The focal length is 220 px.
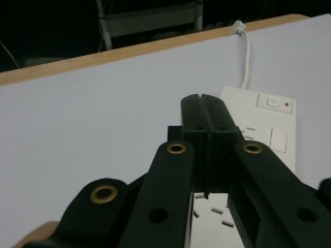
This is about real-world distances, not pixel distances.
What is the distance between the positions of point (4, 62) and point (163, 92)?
4.909 ft

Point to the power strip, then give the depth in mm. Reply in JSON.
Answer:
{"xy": [274, 124], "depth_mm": 215}

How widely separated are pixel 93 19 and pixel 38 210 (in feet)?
5.691

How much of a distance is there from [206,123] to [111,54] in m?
0.409

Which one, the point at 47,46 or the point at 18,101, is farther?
the point at 47,46

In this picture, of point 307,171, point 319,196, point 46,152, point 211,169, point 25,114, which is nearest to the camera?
point 319,196

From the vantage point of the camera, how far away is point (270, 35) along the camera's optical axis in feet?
1.498

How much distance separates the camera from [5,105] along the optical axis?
311 millimetres

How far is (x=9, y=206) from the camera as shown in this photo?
0.195 metres

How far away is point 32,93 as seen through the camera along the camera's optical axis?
0.332 m

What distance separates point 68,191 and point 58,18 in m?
1.761

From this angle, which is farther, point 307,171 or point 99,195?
point 307,171

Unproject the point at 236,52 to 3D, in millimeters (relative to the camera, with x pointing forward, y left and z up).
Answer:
(401, -130, 132)

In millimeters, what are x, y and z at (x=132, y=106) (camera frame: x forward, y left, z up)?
(291, 41, 22)

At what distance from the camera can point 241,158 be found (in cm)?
7.2

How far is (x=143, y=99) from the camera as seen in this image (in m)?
0.303

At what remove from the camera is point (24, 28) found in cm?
163.3

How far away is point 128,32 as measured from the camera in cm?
174.7
